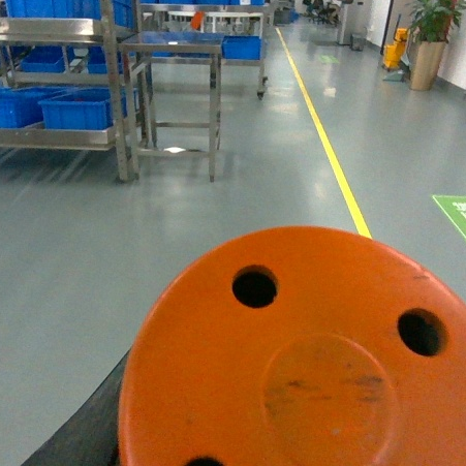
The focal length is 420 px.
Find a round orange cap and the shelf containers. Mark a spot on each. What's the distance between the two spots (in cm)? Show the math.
Round orange cap: at (331, 363), depth ≈ 7.4 cm
Shelf containers: at (78, 110), depth ≈ 220.0 cm
Gap in the image plane ≈ 99.1 cm
Depth gap = 220.0 - 7.4 = 212.6 cm
Distance = sqrt(gap in the image plane^2 + depth gap^2) = sqrt(99.1^2 + 212.6^2) = 234.6 cm
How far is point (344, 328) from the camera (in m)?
0.079
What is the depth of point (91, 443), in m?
0.077
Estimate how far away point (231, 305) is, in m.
0.083
